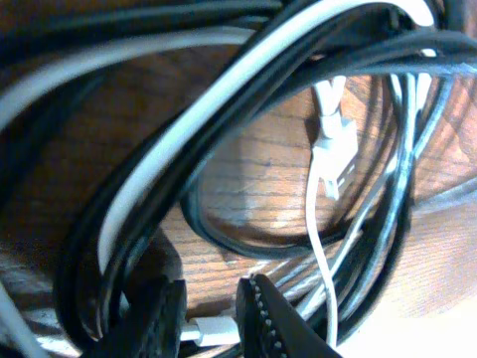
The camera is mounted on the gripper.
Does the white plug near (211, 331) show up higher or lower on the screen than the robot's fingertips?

Lower.

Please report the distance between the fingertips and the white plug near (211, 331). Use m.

0.019m.

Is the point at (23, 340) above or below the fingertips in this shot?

Below.

